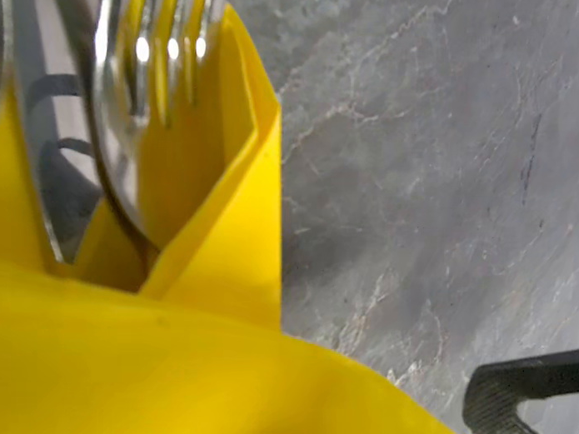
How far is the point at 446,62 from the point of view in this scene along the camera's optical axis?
6.18 inches

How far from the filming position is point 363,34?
129mm

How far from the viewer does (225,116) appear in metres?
0.098

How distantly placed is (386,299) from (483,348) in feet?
0.292

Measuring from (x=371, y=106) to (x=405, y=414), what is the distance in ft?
0.251

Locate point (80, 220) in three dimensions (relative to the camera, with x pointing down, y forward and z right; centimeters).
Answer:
(0.1, 8.6, -2.8)

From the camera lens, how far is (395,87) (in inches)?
5.56

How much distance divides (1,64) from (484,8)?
13.7 cm

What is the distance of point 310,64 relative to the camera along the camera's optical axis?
0.119 metres

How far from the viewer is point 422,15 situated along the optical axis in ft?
0.476

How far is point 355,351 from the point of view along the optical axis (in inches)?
5.89

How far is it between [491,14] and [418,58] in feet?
0.143

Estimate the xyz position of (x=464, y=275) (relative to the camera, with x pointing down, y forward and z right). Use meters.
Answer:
(0.020, 0.193, 0.064)

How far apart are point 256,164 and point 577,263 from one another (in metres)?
0.285

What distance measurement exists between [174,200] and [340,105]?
0.161 feet

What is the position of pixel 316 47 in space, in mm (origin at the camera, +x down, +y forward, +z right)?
(-32, 119, 7)

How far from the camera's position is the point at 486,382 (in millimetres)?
137

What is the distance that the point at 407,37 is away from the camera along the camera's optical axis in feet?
0.463
